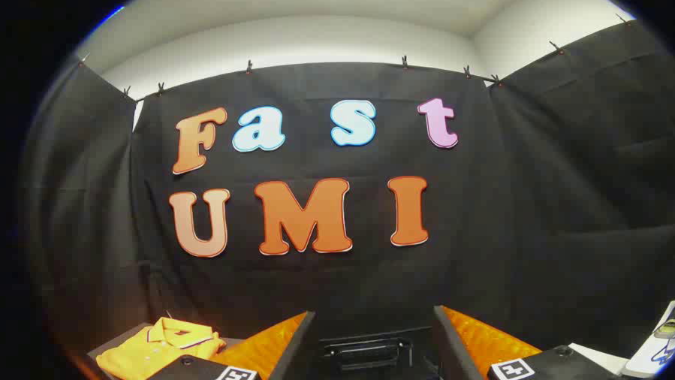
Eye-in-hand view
[request] What's the distance to the spot at pixel 176,137 from the camera position? Use mm.
[reply] 957 millimeters
[request] What's the distance to the spot at pixel 405,240 from the camera position? Use mm.
[reply] 927 millimeters
[request] What's the distance to the spot at pixel 506,125 from the camera position? Use mm.
[reply] 1046 millimeters
[request] What's the distance to the spot at pixel 559,153 from the camera position? Use mm.
[reply] 747 millimeters
